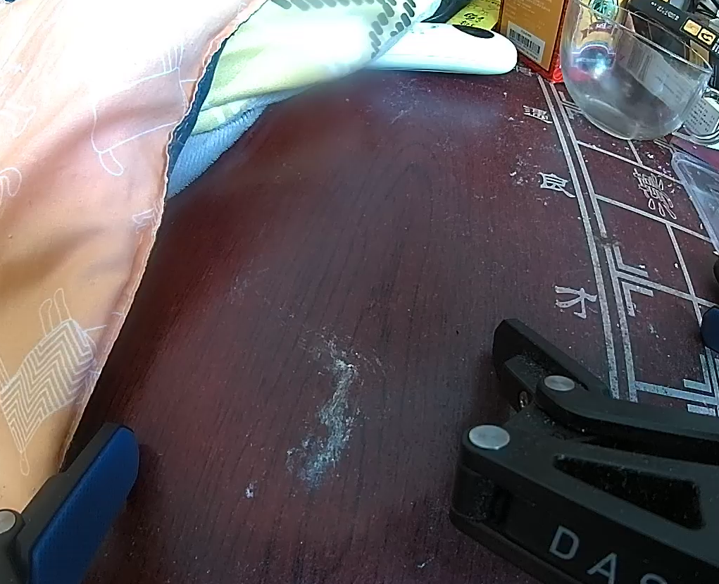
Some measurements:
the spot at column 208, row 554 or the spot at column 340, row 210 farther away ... The spot at column 340, row 210
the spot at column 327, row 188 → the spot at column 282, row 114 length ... 6.6 cm
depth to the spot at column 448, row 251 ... 15.6 cm
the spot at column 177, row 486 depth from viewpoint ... 10.0 cm
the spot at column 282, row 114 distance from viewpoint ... 20.9 cm
